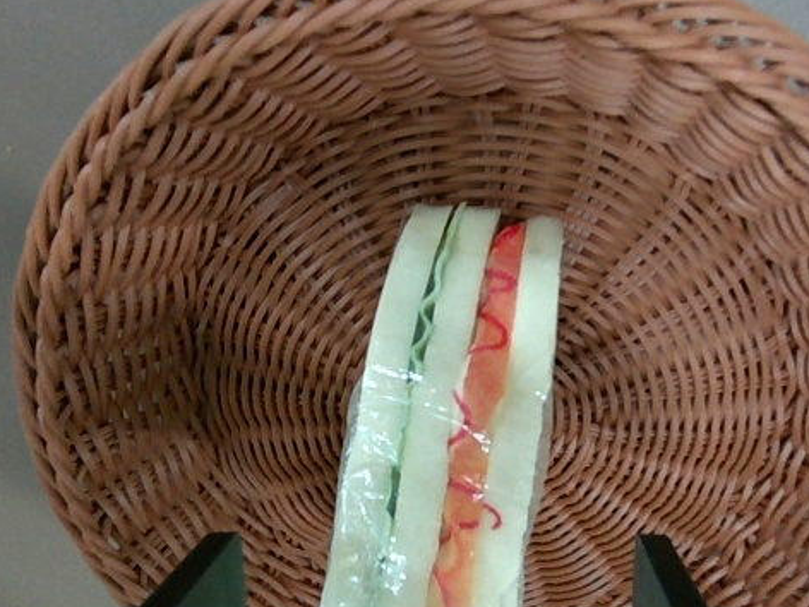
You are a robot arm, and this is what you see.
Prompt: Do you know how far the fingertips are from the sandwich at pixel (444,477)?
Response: 1.6 centimeters.

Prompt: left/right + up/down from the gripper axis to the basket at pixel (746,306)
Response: Right 9.7 centimeters, up 5.0 centimeters.

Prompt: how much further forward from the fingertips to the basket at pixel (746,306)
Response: 6.7 centimeters.

